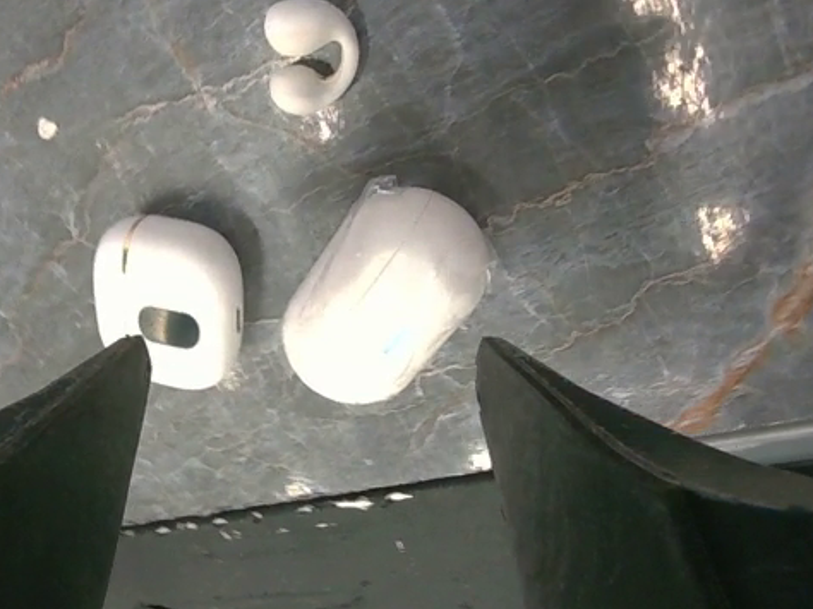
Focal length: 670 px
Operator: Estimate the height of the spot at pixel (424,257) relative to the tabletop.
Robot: 2.4 centimetres
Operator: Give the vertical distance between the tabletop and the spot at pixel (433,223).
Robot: 2.0 centimetres
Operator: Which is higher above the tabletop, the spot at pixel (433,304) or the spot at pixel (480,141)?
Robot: the spot at pixel (433,304)
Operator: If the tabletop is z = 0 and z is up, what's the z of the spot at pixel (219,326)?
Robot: 2.0 centimetres
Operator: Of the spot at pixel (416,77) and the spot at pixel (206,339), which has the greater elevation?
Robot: the spot at pixel (206,339)
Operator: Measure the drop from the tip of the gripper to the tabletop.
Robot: 4.8 centimetres
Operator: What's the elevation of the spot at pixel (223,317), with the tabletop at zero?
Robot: 1.8 centimetres
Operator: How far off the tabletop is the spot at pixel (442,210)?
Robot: 1.6 centimetres
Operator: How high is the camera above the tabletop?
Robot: 16.8 centimetres
